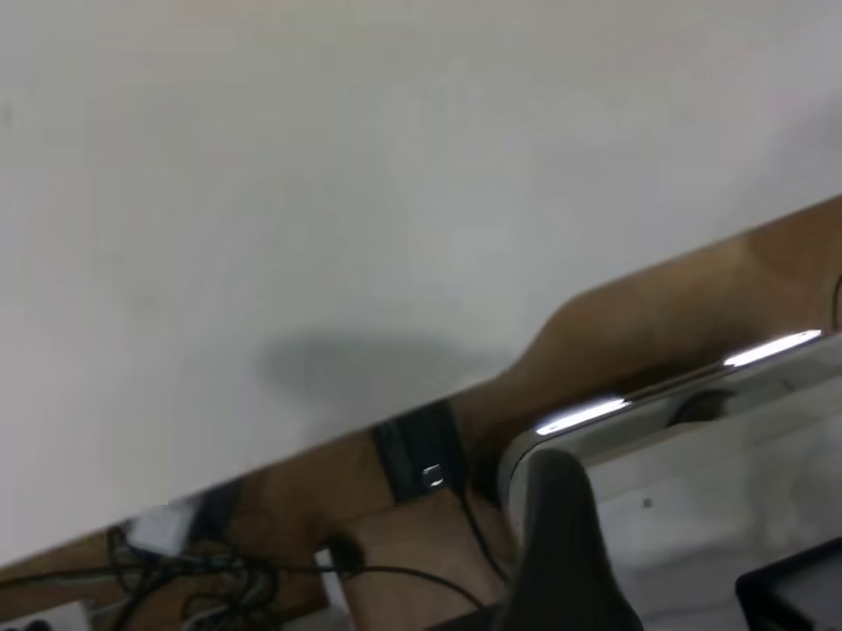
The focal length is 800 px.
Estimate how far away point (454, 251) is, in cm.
41.2
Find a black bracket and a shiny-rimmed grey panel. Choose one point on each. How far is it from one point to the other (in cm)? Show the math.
Black bracket: pixel (419, 454), depth ≈ 140.5 cm
Shiny-rimmed grey panel: pixel (658, 396), depth ≈ 104.4 cm
Offset across the image ≈ 34.1 cm
Depth offset = 140.5 − 104.4 = 36.1 cm
Total distance = √(offset across the image² + depth offset²) = √(34.1² + 36.1²) = 49.7 cm
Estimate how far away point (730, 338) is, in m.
1.512
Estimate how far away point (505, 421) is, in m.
1.473
